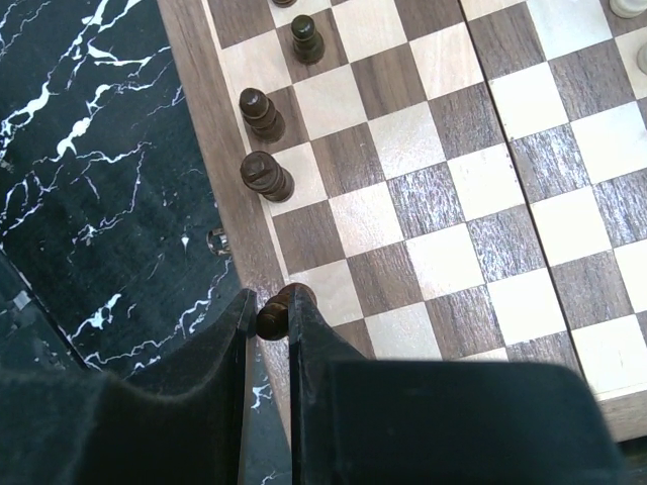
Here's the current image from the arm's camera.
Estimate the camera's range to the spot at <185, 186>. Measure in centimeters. ~25.1 centimeters
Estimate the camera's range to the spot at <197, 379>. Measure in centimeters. ~7.1 centimeters
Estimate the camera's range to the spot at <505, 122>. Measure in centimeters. ~21.1 centimeters
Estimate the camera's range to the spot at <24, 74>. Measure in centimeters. ~26.2 centimeters
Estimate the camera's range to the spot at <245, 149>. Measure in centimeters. ~22.3 centimeters
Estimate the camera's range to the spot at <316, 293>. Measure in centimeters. ~21.8 centimeters
